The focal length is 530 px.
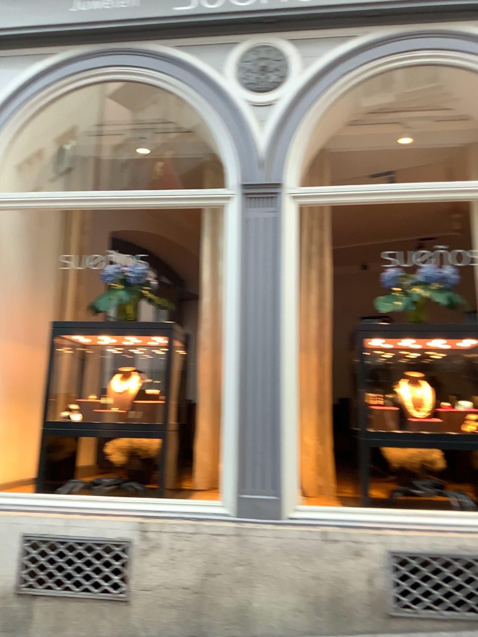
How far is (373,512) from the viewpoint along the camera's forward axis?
118 inches

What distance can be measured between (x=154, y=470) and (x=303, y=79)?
3.15 m

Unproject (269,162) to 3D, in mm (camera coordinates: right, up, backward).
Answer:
(207, 1007, -3539)

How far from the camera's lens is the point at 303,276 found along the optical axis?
338cm

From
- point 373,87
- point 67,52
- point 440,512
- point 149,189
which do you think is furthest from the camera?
point 149,189

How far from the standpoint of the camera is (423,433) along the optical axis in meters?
3.48

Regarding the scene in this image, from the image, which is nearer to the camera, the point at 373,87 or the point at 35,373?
the point at 373,87

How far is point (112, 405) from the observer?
12.7ft

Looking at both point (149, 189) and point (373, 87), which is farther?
point (149, 189)

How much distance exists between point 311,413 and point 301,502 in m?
0.54

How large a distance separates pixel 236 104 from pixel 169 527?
2.78m

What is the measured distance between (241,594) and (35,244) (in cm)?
319

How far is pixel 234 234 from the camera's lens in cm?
342

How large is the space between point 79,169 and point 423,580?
12.7ft

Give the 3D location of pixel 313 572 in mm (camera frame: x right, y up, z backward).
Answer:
(424, -1460, -2951)

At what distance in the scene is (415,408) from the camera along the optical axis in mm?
3582

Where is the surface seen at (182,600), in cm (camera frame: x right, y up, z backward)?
(-32, -164, -300)

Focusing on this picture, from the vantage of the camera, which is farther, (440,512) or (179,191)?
(179,191)

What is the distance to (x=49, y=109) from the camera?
3.85m

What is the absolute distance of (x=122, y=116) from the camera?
4.12 metres

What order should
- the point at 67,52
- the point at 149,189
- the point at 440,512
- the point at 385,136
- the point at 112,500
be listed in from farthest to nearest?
the point at 149,189 → the point at 385,136 → the point at 67,52 → the point at 112,500 → the point at 440,512

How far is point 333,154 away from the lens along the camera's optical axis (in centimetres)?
452

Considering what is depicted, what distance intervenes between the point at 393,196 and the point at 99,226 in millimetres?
2540
